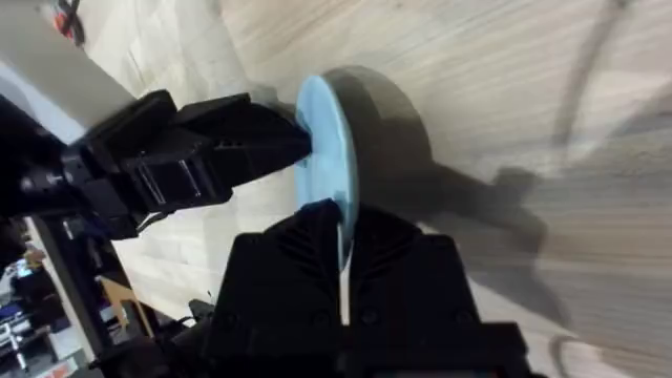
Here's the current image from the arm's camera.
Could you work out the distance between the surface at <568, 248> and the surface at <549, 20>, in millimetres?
About 94 millimetres
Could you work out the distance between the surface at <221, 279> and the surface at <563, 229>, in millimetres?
About 412 millimetres
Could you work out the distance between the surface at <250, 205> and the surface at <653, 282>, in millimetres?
About 293 millimetres
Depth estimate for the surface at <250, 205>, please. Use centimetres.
About 35.7 centimetres
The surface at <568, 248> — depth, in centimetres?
About 16.5 centimetres
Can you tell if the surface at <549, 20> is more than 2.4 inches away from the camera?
Yes
